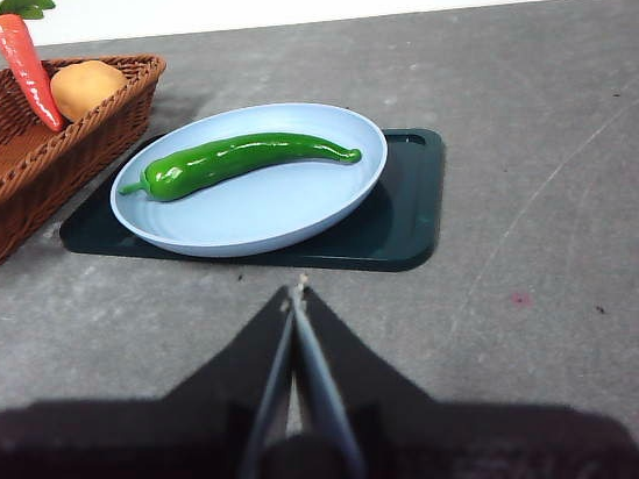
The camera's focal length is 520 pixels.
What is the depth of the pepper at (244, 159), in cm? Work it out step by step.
Real span ≈ 14.6 cm
Edge pixels: (138, 181), (331, 142)
Span in pixels = √((331 − 138)² + (181 − 142)²) = 197 px
Distance from the camera = focal length × real span / span in pixels = 520 × 14.6 / 197 = 38.5 cm
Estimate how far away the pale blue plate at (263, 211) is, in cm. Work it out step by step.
Real span ≈ 19.0 cm
Edge pixels: (113, 210), (386, 151)
Span in pixels = √((386 − 113)² + (210 − 151)²) = 279 px
Distance from the camera = focal length × real span / span in pixels = 520 × 19.0 / 279 = 35.4 cm
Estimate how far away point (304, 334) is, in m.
0.10
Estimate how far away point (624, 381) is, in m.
0.23
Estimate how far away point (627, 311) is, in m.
0.26
